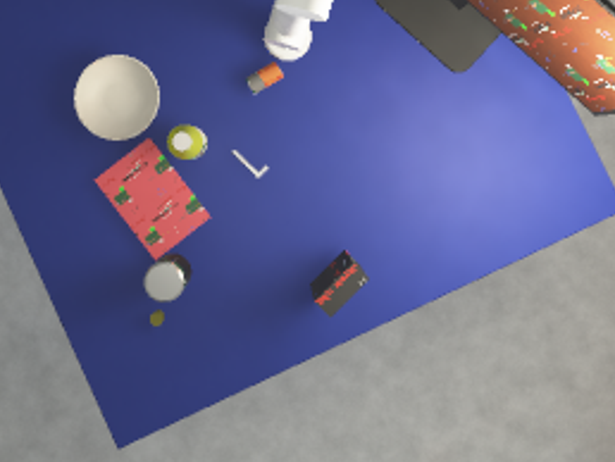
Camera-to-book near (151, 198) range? Roughly 147 cm
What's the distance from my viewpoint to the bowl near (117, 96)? Roughly 146 cm
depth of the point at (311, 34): Roughly 143 cm
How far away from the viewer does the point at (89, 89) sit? Roughly 145 cm
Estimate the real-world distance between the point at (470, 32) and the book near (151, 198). Roughly 64 cm
